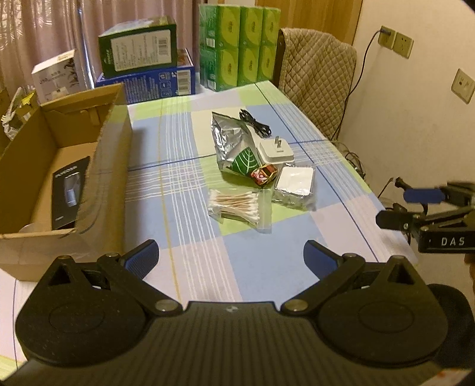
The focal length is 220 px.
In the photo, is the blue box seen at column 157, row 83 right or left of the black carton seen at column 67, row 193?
Right
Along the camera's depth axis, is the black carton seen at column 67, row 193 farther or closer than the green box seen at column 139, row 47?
Closer
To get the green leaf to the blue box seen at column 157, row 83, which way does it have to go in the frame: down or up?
Up
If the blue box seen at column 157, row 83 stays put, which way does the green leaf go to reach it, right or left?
Left
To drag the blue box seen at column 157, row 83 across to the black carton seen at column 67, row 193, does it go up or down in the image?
Down
